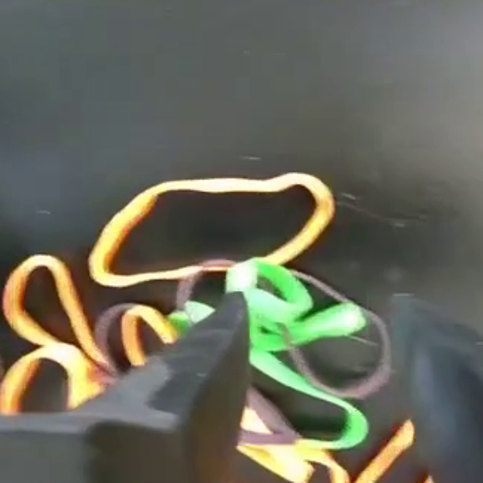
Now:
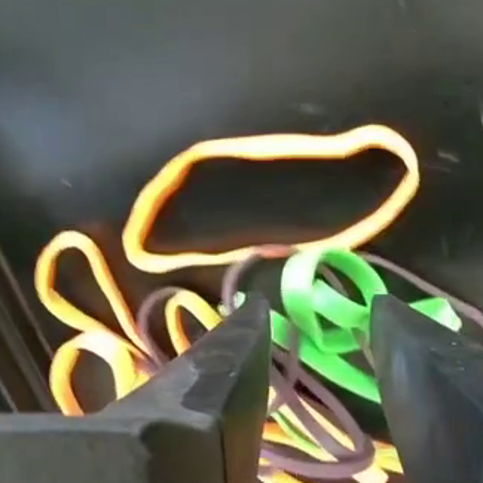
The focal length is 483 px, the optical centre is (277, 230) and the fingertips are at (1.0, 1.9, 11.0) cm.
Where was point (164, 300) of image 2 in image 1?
[120, 314]
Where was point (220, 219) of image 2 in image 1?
[175, 242]
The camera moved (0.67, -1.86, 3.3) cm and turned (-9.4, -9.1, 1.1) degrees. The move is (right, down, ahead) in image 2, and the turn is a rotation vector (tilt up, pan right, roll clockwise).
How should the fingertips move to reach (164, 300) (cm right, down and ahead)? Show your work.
Match in image 1: (120, 314)
Lens distortion: small
Without the rotation = (120, 314) rotated by (9.4, 9.1, -1.1) degrees = (204, 234)
Parallax in y = 234 - 300 = -66 px
Pixels from centre = 234 - 230 = 4 px
Depth = (focal length × move down - pixels from centre × move ahead) / parallax = (483 × (-1.86) - 4 × 3.3) / (-66) = (-898.38 - 13.2) / (-66) = -911.58 / (-66) = 13.8 cm
Right of the camera = (x - centre x) × depth / focal length = (164 - 277) × 13.8 / 483 = -3.2 cm
Down from the camera = (y - centre y) × depth / focal length = (300 - 230) × 13.8 / 483 = 2.0 cm
Offset = (right, down, depth) - fingertips = (-3.2, 2.0, 13.8) - (1.0, 1.9, 11.0) = (-4.2, 0.1, 2.8) cm
Between the fingers? no
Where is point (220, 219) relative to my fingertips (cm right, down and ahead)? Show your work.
Match in image 1: (175, 242)
Lens distortion: small
Without the rotation = (175, 242) rotated by (9.4, 9.1, -1.1) degrees = (252, 164)
Parallax in y = 164 - 219 = -55 px
Pixels from centre = 164 - 230 = -66 px
Depth = (focal length × move down - pixels from centre × move ahead) / parallax = (483 × (-1.86) - (-66) × 3.3) / (-55) = (-898.38 - (-217.8)) / (-55) = -680.58 / (-55) = 12.4 cm
Right of the camera = (x - centre x) × depth / focal length = (220 - 277) × 12.4 / 483 = -1.5 cm
Down from the camera = (y - centre y) × depth / focal length = (219 - 230) × 12.4 / 483 = -0.3 cm
Offset = (right, down, depth) - fingertips = (-1.5, -0.3, 12.4) - (1.0, 1.9, 11.0) = (-2.5, -2.2, 1.4) cm
Between the fingers? no
